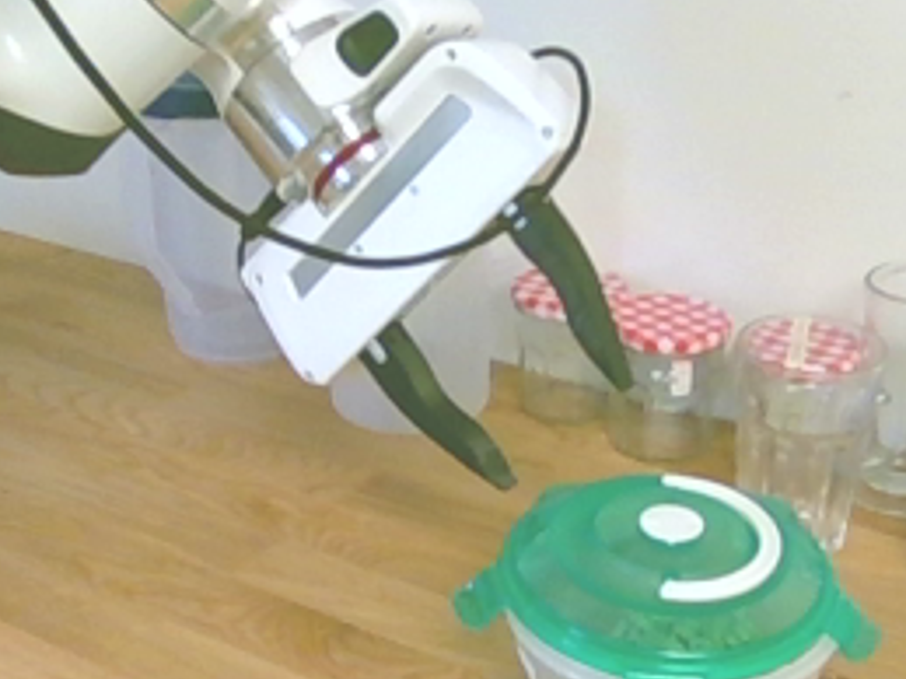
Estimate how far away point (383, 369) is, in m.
0.697
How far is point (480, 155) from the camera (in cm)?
62.6
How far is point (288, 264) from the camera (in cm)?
70.2
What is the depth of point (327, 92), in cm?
63.3
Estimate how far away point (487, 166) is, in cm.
62.6
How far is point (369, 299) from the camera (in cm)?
68.0
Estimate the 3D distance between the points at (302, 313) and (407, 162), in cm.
10.2
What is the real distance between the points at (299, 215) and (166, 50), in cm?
11.5
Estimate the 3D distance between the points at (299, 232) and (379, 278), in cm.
5.2
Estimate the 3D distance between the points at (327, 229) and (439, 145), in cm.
8.1
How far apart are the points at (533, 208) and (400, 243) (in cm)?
7.1
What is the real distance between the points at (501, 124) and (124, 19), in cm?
16.6
